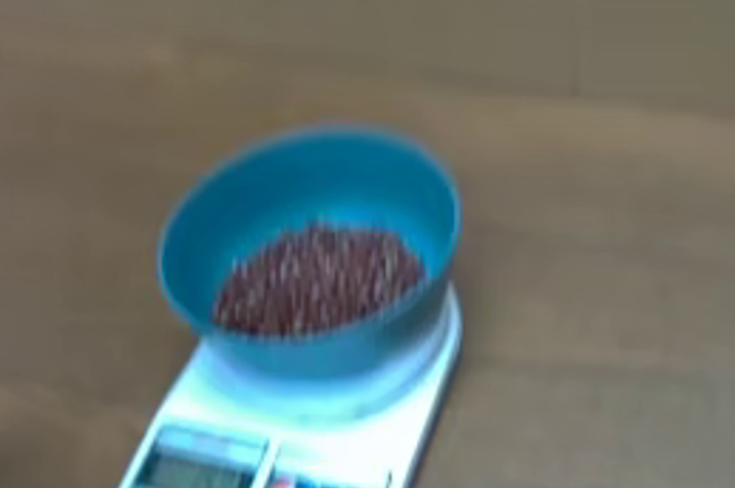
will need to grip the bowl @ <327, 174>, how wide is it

16.4 cm

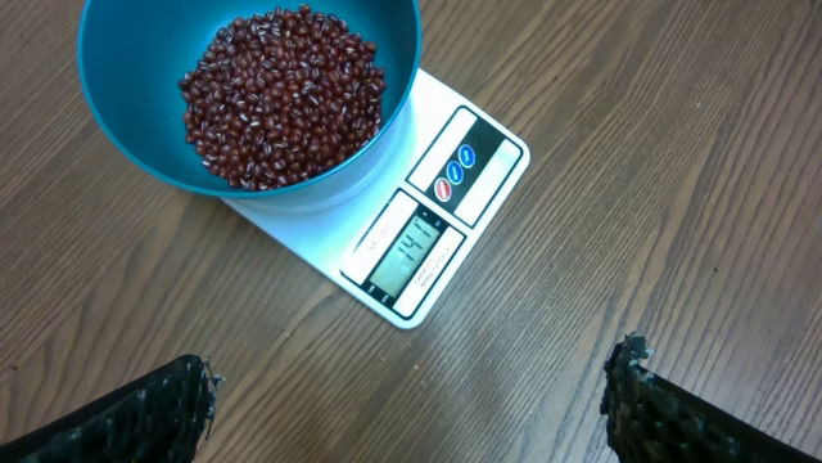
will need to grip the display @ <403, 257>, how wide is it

2.1 cm

